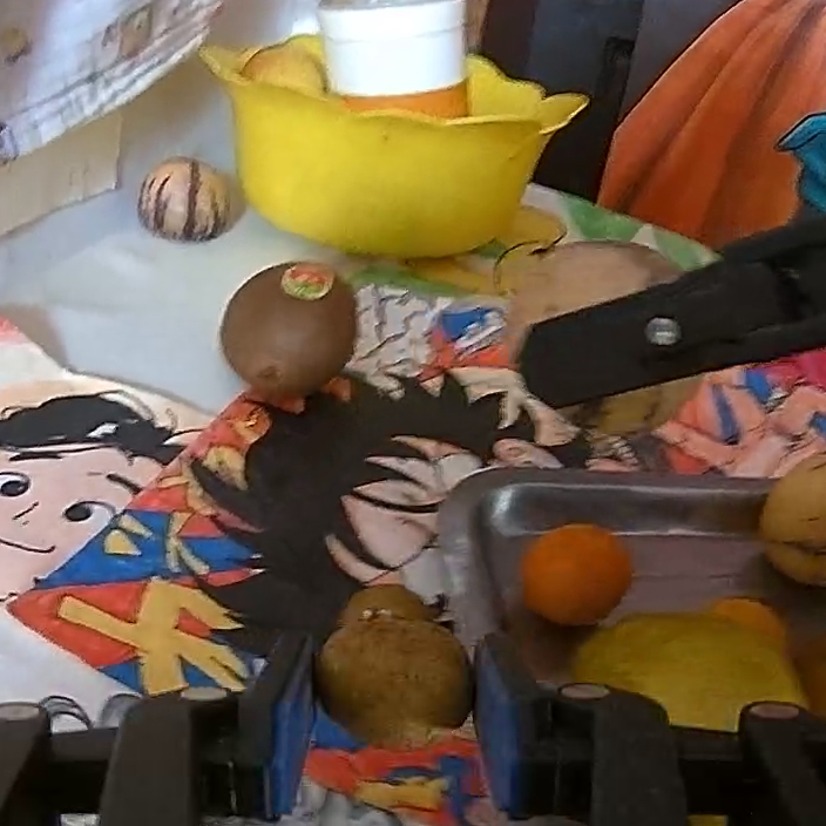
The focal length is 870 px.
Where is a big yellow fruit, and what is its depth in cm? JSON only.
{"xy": [702, 667], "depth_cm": 19.1}
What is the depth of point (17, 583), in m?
0.241
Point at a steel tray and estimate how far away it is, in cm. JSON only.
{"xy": [689, 534], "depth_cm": 31.5}
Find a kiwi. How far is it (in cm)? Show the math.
Location: (291, 323)
Endpoints: (236, 372), (346, 284)
Apparent span = sqrt((346 - 236)^2 + (372 - 284)^2) = 141 px
True span: about 5.6 cm
Distance from the camera = focal length * true span / apparent span = 870 * 5.6 / 141 = 34.6 cm
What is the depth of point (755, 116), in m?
0.736
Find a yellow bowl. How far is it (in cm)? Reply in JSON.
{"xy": [370, 184], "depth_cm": 43.6}
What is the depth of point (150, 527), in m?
0.272
